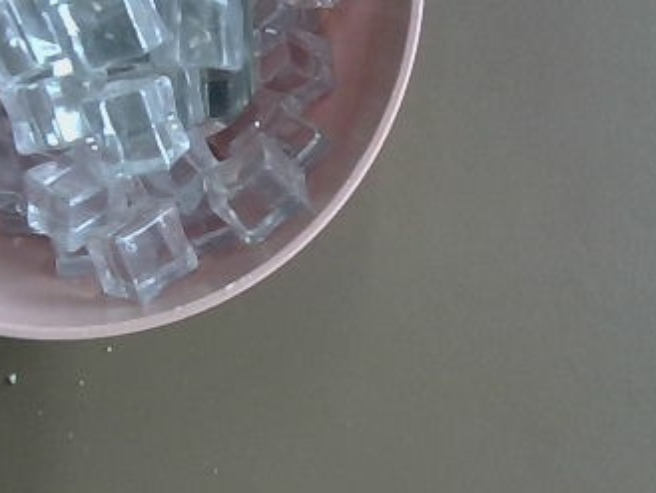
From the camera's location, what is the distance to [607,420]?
0.368 metres

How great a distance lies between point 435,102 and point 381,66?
0.085 metres

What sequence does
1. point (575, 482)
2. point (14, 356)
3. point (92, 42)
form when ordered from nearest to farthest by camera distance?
point (92, 42) < point (14, 356) < point (575, 482)

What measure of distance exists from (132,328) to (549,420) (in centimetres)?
18.6

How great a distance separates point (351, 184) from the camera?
0.255 m

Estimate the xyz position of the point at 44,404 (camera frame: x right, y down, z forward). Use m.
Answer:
(-0.107, 0.060, 0.346)

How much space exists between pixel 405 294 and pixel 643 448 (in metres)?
0.114

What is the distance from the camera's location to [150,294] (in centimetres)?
26.9

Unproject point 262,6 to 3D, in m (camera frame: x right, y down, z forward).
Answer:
(-0.021, -0.076, 0.295)

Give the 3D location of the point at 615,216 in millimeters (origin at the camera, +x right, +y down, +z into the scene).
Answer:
(112, -12, 363)

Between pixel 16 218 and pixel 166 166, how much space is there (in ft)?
0.243

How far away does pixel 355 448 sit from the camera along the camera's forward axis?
0.359m

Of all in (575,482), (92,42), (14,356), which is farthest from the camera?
(575,482)

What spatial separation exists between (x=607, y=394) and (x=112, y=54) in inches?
9.16

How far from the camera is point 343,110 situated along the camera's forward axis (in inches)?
11.50

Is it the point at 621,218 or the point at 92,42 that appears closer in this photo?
the point at 92,42

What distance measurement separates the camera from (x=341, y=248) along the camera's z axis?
0.354 m

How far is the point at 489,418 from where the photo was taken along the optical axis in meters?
0.364

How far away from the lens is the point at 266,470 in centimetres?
35.6

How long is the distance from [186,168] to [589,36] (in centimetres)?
17.4

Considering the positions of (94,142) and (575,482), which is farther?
(575,482)

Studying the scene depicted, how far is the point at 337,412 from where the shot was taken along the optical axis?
1.173ft
